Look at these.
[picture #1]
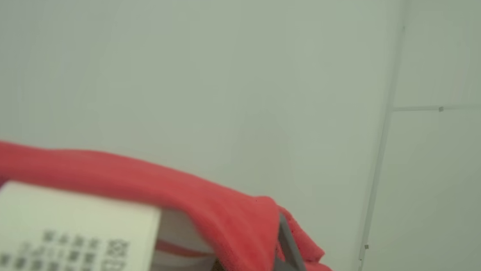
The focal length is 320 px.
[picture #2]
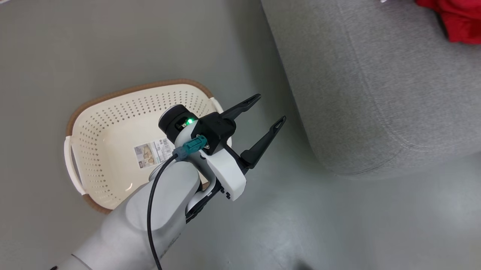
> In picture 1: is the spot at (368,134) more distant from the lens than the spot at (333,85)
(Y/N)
Y
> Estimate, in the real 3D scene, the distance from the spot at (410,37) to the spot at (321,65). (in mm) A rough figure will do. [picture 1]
About 461 mm
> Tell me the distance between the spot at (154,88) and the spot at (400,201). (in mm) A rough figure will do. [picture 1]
About 911 mm
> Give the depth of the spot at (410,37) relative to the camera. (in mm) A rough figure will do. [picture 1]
About 1147 mm
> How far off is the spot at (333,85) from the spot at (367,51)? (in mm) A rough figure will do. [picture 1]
About 200 mm
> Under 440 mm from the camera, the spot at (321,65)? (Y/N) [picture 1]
N
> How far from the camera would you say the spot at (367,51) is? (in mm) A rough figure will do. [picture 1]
About 1050 mm
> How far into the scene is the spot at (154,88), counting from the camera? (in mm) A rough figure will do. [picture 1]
About 614 mm
